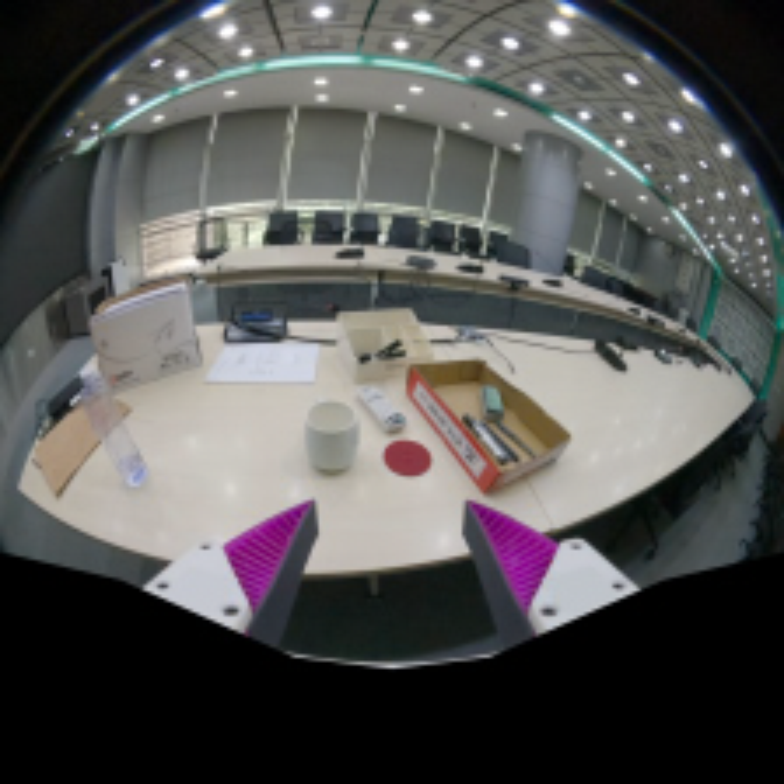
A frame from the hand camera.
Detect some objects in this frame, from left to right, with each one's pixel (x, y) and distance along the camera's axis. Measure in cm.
white paper sheet: [243, 362]; 76.0 cm
black office chair: [281, 229]; 399.9 cm
white ceramic cup: [330, 428]; 52.9 cm
black office chair: [330, 229]; 440.7 cm
white box: [358, 330]; 78.7 cm
black office chair: [365, 229]; 470.7 cm
red round coaster: [404, 456]; 56.5 cm
black office chair: [404, 232]; 486.4 cm
black office chair: [442, 236]; 529.9 cm
black office chair: [470, 239]; 572.2 cm
black office chair: [509, 250]; 330.5 cm
black office chair: [593, 278]; 339.1 cm
black office chair: [614, 285]; 354.5 cm

